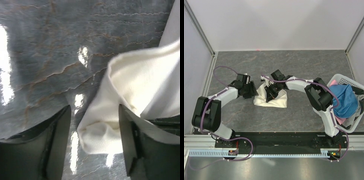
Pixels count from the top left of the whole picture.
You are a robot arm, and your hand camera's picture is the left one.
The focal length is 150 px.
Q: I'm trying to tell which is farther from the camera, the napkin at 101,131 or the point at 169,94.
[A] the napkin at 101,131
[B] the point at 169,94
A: [B] the point at 169,94
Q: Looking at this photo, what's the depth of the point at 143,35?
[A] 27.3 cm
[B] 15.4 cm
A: [B] 15.4 cm
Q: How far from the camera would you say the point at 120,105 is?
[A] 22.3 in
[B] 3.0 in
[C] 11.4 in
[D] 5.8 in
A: [D] 5.8 in
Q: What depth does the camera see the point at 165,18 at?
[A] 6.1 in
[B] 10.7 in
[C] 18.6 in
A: [A] 6.1 in
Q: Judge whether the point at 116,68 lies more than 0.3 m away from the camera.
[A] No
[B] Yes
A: [A] No
